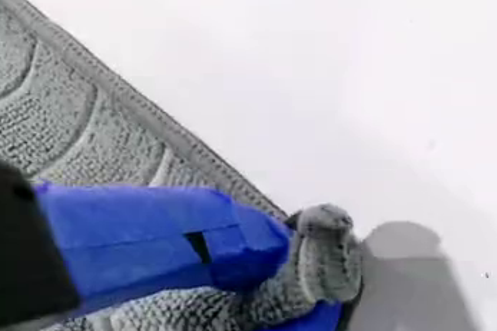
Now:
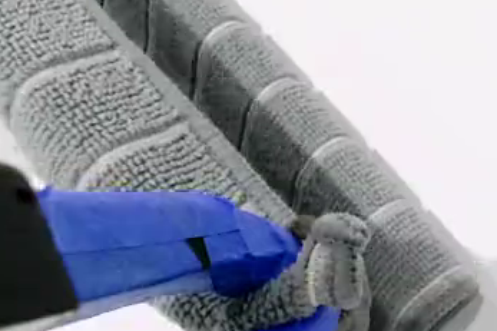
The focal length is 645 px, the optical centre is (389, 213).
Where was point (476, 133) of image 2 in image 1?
out of view
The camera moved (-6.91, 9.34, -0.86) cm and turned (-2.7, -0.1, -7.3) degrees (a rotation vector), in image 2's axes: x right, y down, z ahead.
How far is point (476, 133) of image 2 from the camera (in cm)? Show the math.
Same point in image 1: out of view, so can't triangulate
Depth ≈ 16.1 cm
